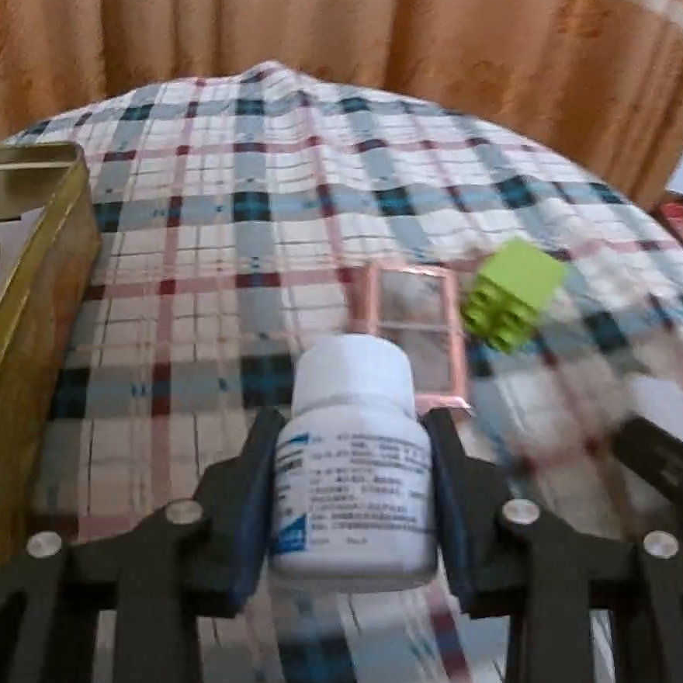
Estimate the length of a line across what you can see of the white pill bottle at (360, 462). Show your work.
True size ≈ 3.3 cm
Opposite edges: (275, 462), (431, 462)
Size in the image = 431 − 275 = 156 px
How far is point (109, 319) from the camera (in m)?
0.187
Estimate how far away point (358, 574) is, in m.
0.078
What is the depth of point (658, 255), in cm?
25.6
